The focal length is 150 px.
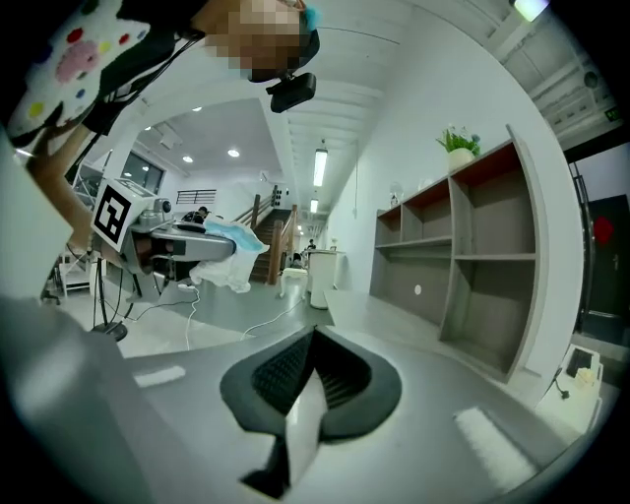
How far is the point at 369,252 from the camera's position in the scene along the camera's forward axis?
4.485ft

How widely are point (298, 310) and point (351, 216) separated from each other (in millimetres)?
1489

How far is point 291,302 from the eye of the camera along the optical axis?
194.1 centimetres

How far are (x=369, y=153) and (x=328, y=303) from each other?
67.47 inches

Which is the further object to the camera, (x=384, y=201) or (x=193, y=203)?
(x=193, y=203)

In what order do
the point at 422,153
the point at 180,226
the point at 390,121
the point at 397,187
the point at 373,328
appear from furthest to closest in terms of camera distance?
the point at 390,121, the point at 397,187, the point at 422,153, the point at 373,328, the point at 180,226

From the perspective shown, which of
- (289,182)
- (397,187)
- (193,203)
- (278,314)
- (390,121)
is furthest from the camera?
(193,203)

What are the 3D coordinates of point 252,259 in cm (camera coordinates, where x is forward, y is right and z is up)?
(20.0, -8.9, -1.0)

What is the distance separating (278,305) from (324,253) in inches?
34.63

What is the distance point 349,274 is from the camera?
1920 millimetres

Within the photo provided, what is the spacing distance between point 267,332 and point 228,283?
3.711ft

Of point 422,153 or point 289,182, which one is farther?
point 289,182

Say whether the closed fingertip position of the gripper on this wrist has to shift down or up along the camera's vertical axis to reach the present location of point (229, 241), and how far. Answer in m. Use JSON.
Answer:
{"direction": "up", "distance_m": 0.067}

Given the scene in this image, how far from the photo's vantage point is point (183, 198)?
563.8cm

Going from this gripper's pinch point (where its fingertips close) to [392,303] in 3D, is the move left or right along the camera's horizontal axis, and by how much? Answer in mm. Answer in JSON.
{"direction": "right", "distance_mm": 458}

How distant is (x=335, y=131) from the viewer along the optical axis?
1.92 meters

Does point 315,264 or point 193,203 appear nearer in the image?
point 315,264

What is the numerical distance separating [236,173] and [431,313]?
691.0cm

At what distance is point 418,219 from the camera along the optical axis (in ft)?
2.22

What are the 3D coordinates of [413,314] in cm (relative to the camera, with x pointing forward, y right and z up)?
(61.4, 47.7, -30.4)

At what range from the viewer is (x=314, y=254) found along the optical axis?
6.243 ft

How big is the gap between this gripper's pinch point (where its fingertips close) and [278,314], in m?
1.57

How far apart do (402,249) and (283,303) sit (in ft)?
5.14

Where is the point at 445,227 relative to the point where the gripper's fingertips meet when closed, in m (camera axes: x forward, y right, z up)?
(0.414, 0.570, 0.158)

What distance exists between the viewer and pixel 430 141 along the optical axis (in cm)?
55.7

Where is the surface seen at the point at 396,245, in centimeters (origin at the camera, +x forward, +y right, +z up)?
(71.9, 42.0, 3.4)

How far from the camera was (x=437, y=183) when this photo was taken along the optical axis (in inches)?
17.34
